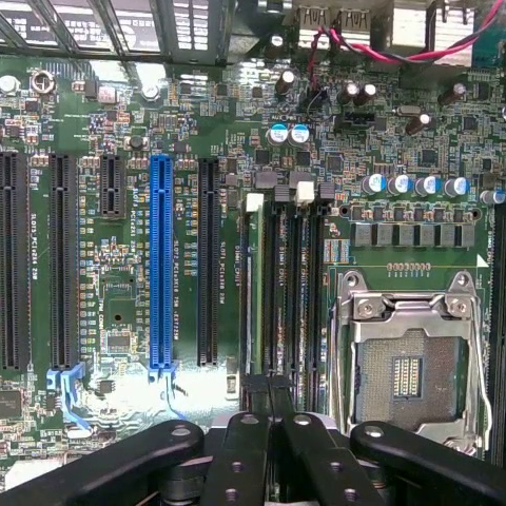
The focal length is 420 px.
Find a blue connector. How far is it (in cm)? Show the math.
Position in the image: (160, 162)
Endpoints: (161, 155), (161, 374)
Apparent size = 374 - 155 = 219 px
Real size ~ 9.4 cm
Distance from the camera = focal length * real size / apparent size = 420 * 9.4 / 219 = 18.0 cm
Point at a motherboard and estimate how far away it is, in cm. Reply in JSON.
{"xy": [132, 247], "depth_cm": 18.3}
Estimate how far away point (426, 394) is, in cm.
20.1
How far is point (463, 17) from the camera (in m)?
0.166
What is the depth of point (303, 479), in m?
0.084
